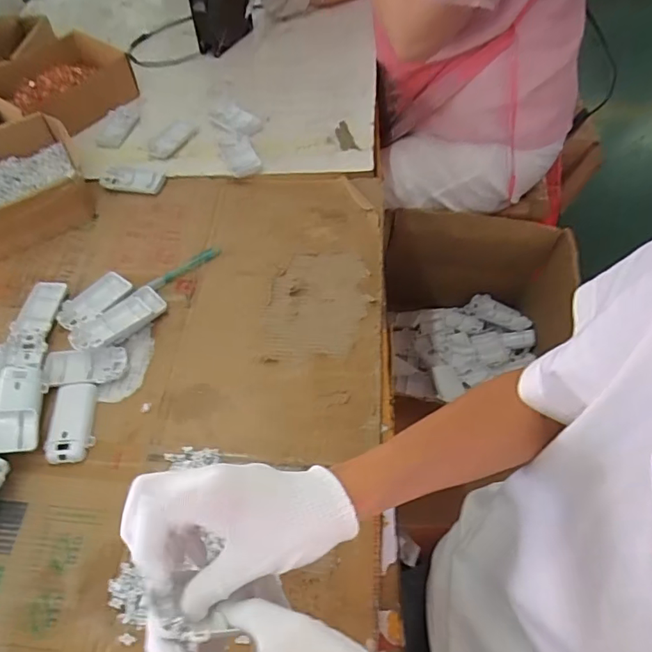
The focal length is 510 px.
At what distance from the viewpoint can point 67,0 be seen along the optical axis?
1109mm

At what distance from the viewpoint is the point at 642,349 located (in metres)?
0.322

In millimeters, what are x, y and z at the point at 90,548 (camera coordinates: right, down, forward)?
(-220, 207, 433)

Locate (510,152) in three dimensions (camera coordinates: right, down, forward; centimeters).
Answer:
(28.1, -26.1, 87.7)

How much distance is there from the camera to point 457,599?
492 millimetres

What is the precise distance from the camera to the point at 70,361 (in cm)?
55.4

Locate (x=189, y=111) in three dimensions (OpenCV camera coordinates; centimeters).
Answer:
(-22.2, -33.4, 84.6)

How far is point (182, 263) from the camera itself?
0.667 metres

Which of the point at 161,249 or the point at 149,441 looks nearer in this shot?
the point at 149,441

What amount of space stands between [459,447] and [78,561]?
13.85 inches

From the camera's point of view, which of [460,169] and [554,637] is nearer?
[554,637]

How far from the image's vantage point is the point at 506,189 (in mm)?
908

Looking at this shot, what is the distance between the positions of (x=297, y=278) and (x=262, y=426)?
0.689 ft

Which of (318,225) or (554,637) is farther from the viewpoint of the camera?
(318,225)

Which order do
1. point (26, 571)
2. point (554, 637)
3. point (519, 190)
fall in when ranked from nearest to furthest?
point (554, 637), point (26, 571), point (519, 190)

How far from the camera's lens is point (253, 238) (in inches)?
27.35

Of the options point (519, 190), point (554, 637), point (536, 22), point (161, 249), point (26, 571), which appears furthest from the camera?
point (519, 190)

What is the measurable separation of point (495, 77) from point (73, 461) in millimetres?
769

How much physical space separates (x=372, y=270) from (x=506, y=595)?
38.5cm

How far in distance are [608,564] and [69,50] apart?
105.2 cm

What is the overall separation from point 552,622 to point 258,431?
0.970 feet

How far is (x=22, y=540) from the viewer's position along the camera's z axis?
438mm

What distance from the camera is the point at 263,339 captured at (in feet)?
1.912
